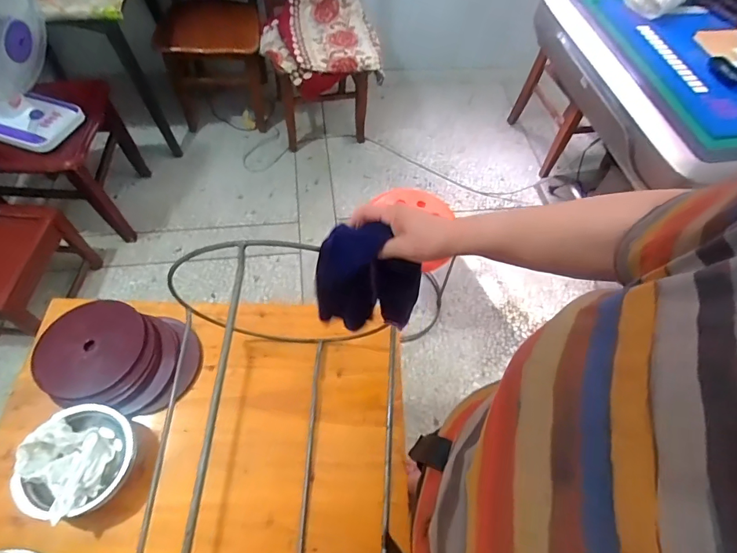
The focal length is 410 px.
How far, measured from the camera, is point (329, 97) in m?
1.798

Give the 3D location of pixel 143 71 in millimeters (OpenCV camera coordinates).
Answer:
(-901, -822, 1659)

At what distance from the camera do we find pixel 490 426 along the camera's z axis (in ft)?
0.935

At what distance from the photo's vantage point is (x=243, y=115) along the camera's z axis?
2044mm

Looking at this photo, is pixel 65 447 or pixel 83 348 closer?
pixel 65 447

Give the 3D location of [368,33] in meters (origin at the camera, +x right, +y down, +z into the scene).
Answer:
(0.001, -0.980, 1.671)

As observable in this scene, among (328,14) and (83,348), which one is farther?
(328,14)

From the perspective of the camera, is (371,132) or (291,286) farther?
(371,132)

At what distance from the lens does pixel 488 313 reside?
155.2 cm

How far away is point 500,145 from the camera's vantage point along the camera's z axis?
1.992 m

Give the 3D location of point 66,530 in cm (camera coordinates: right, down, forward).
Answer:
(-45.0, 37.9, 61.7)

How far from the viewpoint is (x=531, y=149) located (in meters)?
2.055

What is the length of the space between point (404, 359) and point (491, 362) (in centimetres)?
31.9

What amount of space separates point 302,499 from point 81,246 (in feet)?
4.244

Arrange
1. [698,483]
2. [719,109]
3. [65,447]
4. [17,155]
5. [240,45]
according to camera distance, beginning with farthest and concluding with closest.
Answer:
[240,45]
[17,155]
[719,109]
[65,447]
[698,483]

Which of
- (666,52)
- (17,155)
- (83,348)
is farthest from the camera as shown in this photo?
(17,155)

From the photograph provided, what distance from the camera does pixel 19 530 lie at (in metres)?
0.608

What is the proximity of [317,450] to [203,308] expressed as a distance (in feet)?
1.165

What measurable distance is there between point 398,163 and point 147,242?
3.724 ft

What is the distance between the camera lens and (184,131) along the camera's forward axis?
1913mm

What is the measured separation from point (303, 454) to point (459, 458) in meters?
0.466

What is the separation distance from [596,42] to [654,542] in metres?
1.434

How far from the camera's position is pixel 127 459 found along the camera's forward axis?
2.178 feet
